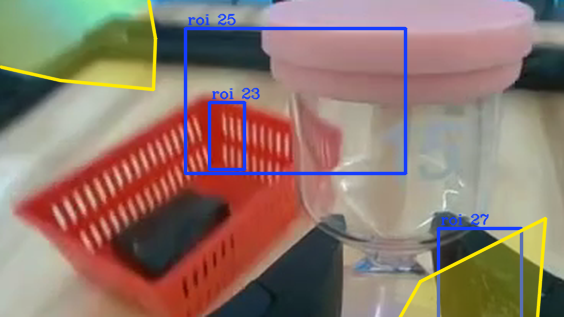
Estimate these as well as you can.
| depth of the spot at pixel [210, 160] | 39.0cm |
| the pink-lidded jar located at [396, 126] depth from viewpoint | 6.8cm |
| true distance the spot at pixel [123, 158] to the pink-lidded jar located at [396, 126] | 28.9cm |
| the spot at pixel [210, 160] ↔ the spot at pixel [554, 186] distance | 25.9cm |
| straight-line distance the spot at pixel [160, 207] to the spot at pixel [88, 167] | 5.0cm |
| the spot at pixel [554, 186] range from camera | 34.4cm |
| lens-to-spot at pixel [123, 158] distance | 33.3cm |
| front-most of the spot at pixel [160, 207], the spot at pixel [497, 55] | the spot at pixel [497, 55] |
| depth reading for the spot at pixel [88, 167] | 31.5cm |
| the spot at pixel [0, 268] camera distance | 33.2cm |
